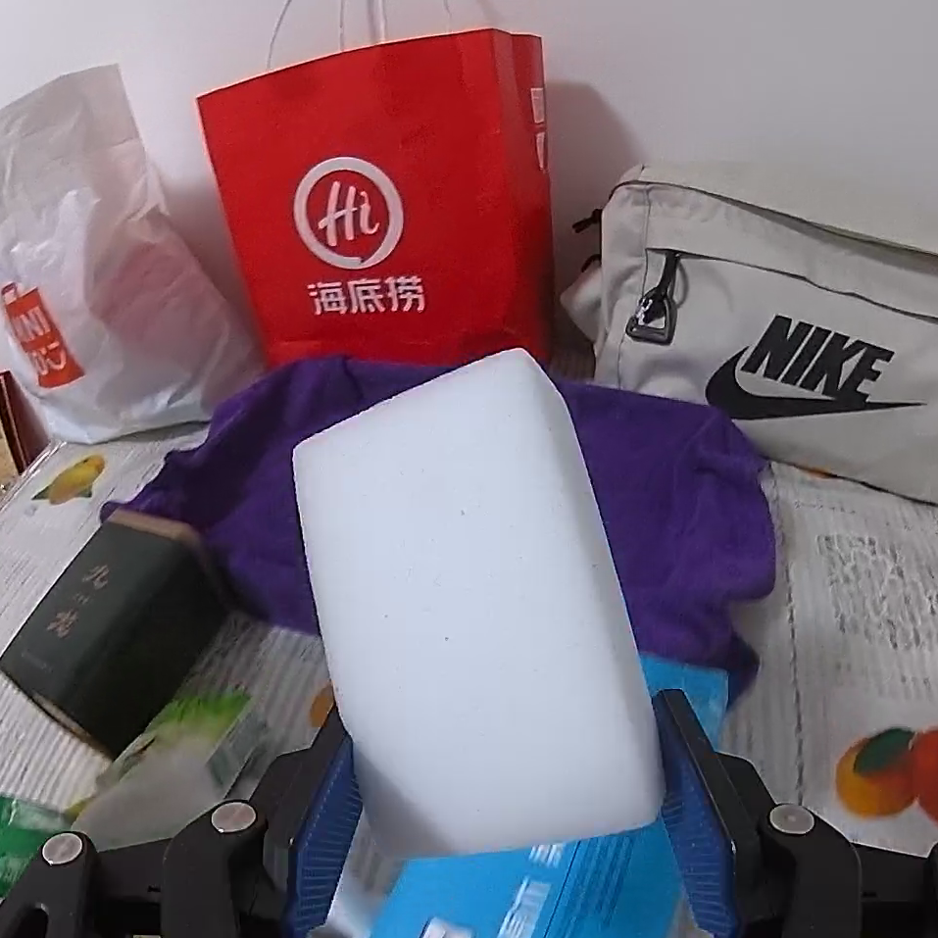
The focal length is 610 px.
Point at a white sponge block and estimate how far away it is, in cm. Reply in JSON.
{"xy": [475, 625], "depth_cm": 9.7}
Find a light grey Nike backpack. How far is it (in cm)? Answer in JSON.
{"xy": [862, 333], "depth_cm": 31.0}
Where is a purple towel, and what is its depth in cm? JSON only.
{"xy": [671, 470], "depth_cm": 35.0}
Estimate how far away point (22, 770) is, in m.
0.243
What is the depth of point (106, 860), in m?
0.064
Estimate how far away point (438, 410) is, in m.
0.102
